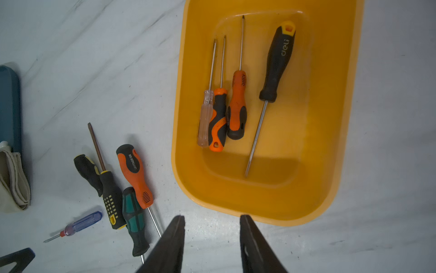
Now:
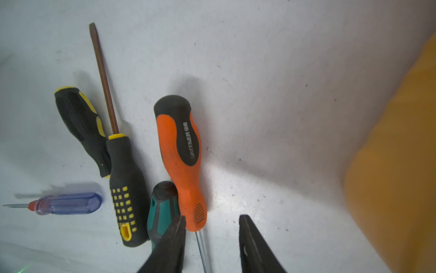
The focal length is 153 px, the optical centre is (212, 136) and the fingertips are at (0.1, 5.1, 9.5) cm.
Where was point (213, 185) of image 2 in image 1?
[153, 183]
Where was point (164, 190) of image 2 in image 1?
[127, 190]
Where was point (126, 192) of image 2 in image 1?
[110, 198]
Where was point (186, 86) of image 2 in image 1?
[132, 138]
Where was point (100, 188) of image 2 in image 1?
[100, 208]
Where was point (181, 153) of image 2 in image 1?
[129, 168]
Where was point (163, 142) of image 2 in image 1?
[121, 166]
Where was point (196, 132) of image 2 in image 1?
[137, 157]
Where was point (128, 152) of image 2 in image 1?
[111, 179]
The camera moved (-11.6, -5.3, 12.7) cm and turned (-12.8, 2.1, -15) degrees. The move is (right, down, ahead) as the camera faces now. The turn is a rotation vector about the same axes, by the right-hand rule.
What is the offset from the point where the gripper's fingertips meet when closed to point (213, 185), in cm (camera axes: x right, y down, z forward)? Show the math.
In image 1: (153, 183)
Lens distortion: small
Without the rotation = (153, 183) rotated by (12.8, -2.1, 15) degrees = (143, 131)
Disparity in x = 143 - 213 = -70 px
Pixels from centre = 143 - 212 = -69 px
Depth = (focal length * move right - pixels from centre * move ahead) / disparity = (153 * (-11.6) - (-69) * 12.7) / (-70) = (-1774.8 - (-876.3)) / (-70) = -898.5 / (-70) = 12.8 cm
Right of the camera ~ 0.1 cm
Down from the camera ~ 3.8 cm
Offset = (right, down, depth) - fingertips = (0.1, 3.8, 12.8) - (0.1, 5.1, 9.5) = (0.0, -1.3, 3.3) cm
Between the fingers? no
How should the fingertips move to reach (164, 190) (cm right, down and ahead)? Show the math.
In image 1: (127, 190)
Lens distortion: small
Without the rotation = (127, 190) rotated by (12.8, -2.1, 15) degrees = (116, 131)
Disparity in y = 131 - 190 = -59 px
Pixels from centre = 131 - 136 = -5 px
Depth = (focal length * move down - pixels from centre * move ahead) / disparity = (153 * (-5.3) - (-5) * 12.7) / (-59) = (-810.9 - (-63.5)) / (-59) = -747.4 / (-59) = 12.7 cm
Right of the camera ~ -4.0 cm
Down from the camera ~ 4.2 cm
Offset = (right, down, depth) - fingertips = (-4.0, 4.2, 12.7) - (0.1, 5.1, 9.5) = (-4.1, -0.9, 3.2) cm
Between the fingers? no
